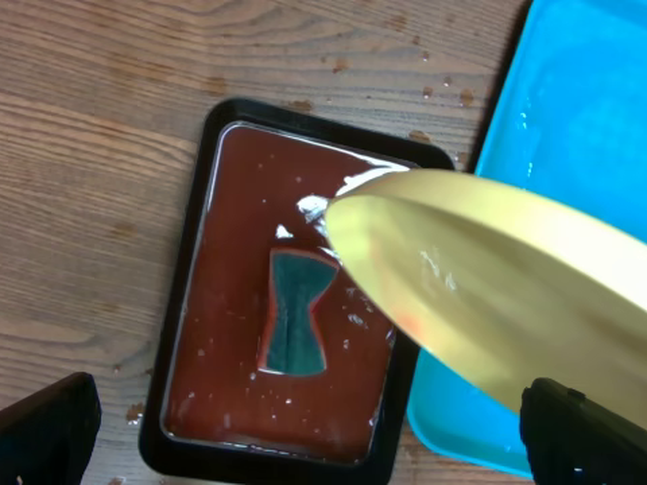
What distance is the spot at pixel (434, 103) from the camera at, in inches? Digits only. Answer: 14.3
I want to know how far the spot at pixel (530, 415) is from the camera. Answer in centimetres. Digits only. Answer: 9.4
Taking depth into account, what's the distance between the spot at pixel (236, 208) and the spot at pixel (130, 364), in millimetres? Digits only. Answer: 146
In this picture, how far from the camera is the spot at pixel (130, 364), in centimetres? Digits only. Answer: 33.3
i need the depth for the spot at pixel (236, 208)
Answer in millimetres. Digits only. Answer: 338
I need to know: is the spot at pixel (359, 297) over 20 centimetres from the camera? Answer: Yes
